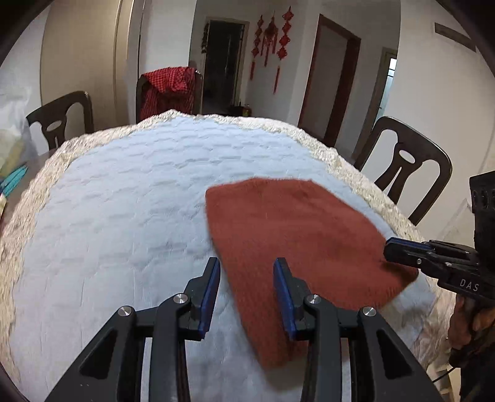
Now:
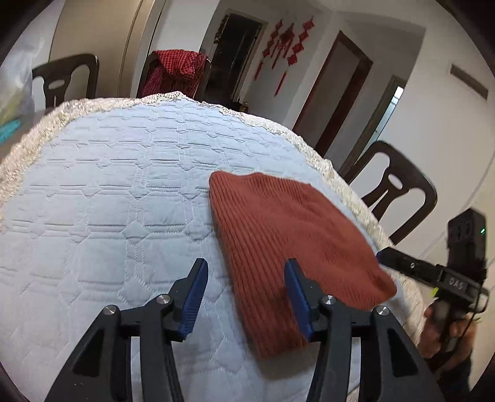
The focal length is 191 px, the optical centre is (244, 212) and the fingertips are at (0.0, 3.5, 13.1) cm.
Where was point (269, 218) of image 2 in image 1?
[268, 223]
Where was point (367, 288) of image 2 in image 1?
[378, 283]
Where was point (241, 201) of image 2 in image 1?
[238, 211]
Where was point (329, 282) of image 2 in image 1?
[333, 282]
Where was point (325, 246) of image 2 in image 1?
[329, 244]
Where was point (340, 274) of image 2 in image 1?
[346, 271]
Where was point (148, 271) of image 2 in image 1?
[155, 293]
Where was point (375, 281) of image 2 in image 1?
[388, 274]
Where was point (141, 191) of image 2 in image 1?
[143, 218]
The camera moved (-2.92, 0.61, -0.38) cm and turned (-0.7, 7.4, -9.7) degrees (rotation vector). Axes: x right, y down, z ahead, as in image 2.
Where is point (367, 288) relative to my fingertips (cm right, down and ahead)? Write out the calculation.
Same point in image 1: (378, 283)
Lens distortion: large, but it has little effect on this depth
Corrected for the turn = (378, 283) rotated by (0.7, -7.4, 9.7) degrees = (331, 293)
Disparity in x = 331 - 367 = -36 px
Pixels from centre = 331 - 244 = 87 px
Depth = (focal length × move right - pixels from centre × move ahead) / disparity = (191 × (-2.92) - 87 × (-0.38)) / (-36) = (-557.72 - (-33.06)) / (-36) = -524.66 / (-36) = 14.6 cm
Right of the camera ≈ 11.9 cm
Down from the camera ≈ 7.4 cm
From the fingertips = (right, down, depth) - fingertips = (11.9, 7.4, 14.6) - (0.0, 3.5, 13.1) = (11.9, 3.9, 1.5) cm
Between the fingers? no
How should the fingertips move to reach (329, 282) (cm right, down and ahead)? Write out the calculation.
Same point in image 1: (333, 282)
Lens distortion: large, but it has little effect on this depth
Corrected for the turn = (333, 282) rotated by (0.7, -7.4, 9.7) degrees = (292, 288)
Disparity in x = 292 - 329 = -37 px
Pixels from centre = 292 - 244 = 48 px
Depth = (focal length × move right - pixels from centre × move ahead) / disparity = (191 × (-2.92) - 48 × (-0.38)) / (-37) = (-557.72 - (-18.24)) / (-37) = -539.48 / (-37) = 14.6 cm
Right of the camera ≈ 7.3 cm
Down from the camera ≈ 6.0 cm
From the fingertips = (right, down, depth) - fingertips = (7.3, 6.0, 14.6) - (0.0, 3.5, 13.1) = (7.3, 2.5, 1.5) cm
Between the fingers? no
